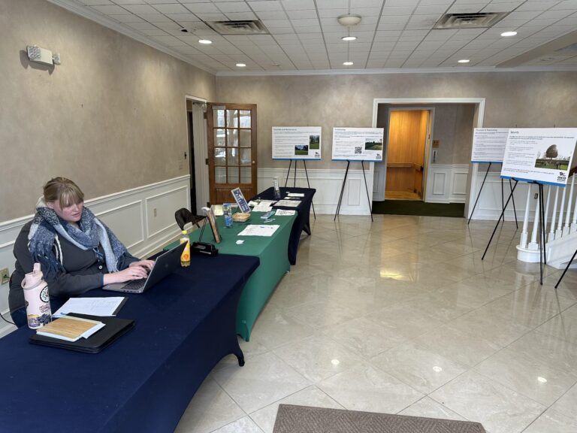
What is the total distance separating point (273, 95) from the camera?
24.2 feet

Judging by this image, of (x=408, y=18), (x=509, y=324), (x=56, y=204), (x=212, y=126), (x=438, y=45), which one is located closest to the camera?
(x=56, y=204)

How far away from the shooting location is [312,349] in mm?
2812

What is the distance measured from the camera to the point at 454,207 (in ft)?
28.2

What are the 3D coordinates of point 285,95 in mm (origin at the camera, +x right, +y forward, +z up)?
(-51, 7336, 2340)

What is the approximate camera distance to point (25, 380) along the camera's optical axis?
4.01 ft

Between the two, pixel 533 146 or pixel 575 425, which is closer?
pixel 575 425

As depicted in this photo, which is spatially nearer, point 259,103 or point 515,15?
point 515,15

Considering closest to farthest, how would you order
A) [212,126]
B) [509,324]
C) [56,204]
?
[56,204]
[509,324]
[212,126]

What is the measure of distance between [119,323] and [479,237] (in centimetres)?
585

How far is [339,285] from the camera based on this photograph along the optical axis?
13.3ft

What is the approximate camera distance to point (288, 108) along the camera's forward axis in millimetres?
7387

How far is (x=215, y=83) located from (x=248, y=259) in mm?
5736

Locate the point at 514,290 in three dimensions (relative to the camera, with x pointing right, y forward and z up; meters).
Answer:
(2.35, 3.93, -0.77)

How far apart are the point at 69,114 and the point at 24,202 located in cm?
97

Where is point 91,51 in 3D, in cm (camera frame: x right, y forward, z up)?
(-199, 382, 167)

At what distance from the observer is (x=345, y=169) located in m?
7.51

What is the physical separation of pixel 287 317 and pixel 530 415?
182 centimetres

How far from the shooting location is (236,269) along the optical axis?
2320 mm

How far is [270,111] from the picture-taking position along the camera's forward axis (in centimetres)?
744

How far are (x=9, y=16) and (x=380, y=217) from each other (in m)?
6.27

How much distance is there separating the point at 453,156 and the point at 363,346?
7281 mm

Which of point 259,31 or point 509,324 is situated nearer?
point 509,324
